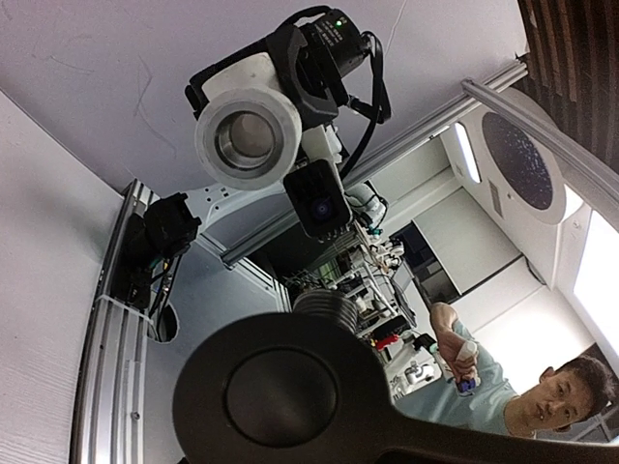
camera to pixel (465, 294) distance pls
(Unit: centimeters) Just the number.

452.5

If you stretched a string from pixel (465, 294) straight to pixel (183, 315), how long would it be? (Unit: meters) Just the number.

4.880

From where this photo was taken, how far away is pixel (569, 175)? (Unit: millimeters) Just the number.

2007

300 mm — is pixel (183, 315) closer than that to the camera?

No.

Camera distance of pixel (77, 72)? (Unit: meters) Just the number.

0.456

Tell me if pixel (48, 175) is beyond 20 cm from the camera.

Yes.

